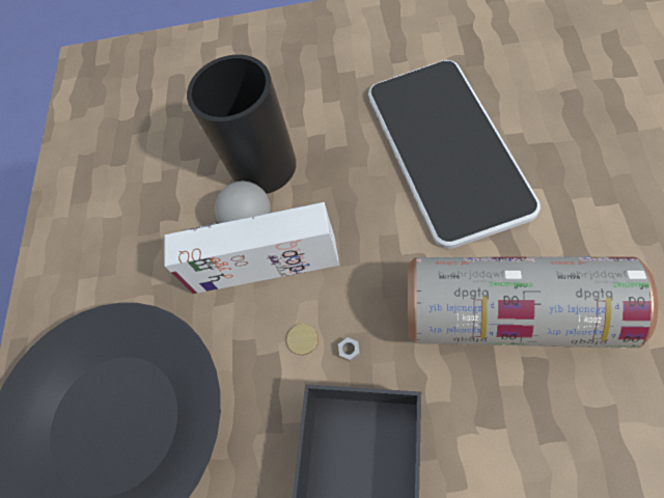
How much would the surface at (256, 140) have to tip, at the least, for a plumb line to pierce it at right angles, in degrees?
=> 89
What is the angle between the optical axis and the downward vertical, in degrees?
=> 28
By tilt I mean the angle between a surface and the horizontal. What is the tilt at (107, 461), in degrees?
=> 0
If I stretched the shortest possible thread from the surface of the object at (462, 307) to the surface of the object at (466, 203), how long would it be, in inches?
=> 1.0
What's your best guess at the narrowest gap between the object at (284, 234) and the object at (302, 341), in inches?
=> 1.5
